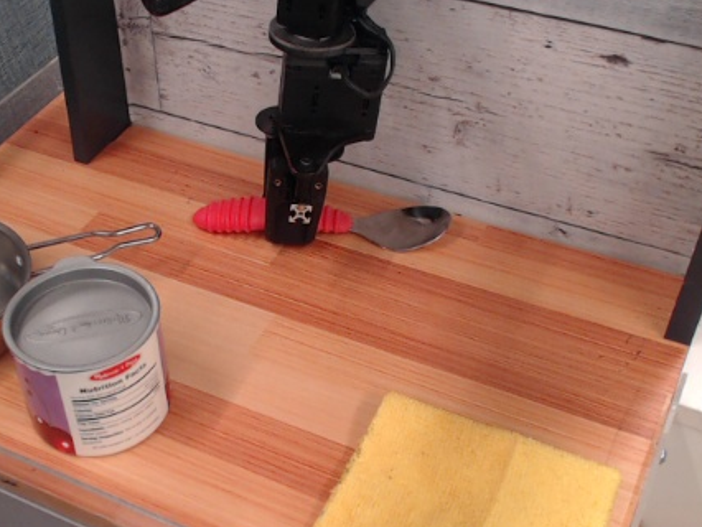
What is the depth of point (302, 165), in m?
0.459
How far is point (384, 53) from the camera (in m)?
0.459
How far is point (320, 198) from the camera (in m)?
0.490
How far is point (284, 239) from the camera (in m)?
0.519
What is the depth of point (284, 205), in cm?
49.3
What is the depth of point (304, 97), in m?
0.470
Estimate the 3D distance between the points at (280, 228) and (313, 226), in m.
0.019
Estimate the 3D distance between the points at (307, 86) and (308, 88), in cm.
0.1
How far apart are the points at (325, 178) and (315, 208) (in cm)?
1.8
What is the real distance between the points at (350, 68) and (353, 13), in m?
0.024
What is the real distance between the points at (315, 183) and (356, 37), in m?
0.070
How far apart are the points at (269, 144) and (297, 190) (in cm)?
6.5
